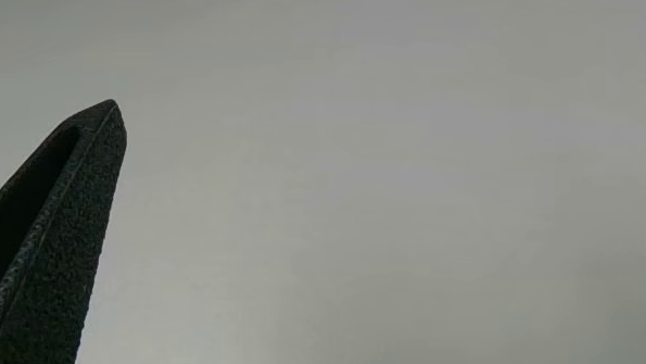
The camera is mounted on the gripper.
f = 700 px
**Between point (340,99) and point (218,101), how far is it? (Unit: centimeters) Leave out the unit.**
6.0

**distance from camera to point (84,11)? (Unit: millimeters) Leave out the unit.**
423

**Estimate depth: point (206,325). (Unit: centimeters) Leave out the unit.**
25.3

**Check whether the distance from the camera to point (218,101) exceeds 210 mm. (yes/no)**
Yes.

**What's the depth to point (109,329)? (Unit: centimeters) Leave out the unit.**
25.6

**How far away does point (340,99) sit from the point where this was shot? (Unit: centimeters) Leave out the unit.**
33.7

